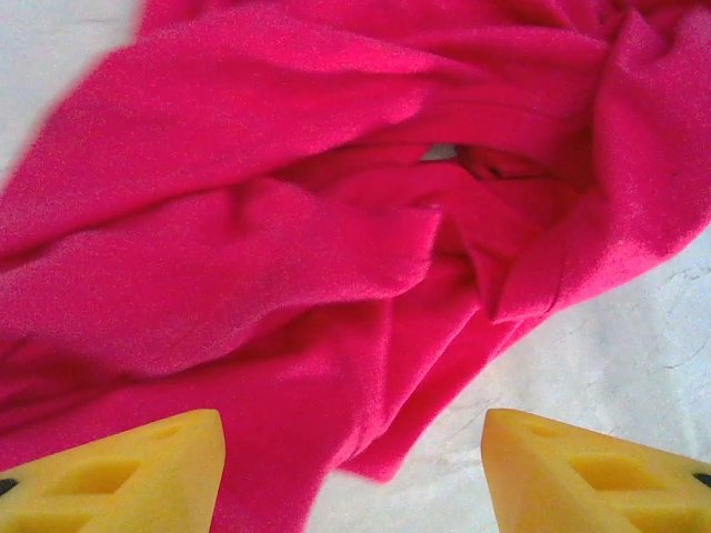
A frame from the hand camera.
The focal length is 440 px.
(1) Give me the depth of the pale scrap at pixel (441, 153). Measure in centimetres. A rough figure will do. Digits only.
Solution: 22
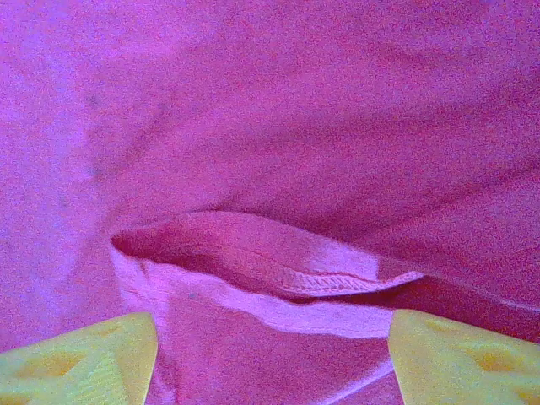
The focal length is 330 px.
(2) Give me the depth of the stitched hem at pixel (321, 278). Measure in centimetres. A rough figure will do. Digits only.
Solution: 11
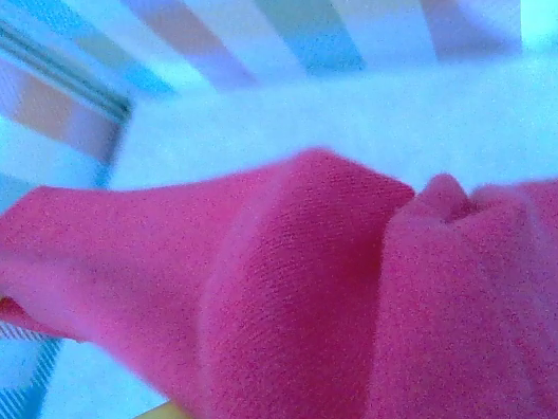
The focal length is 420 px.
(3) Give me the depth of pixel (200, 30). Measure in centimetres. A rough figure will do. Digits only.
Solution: 55
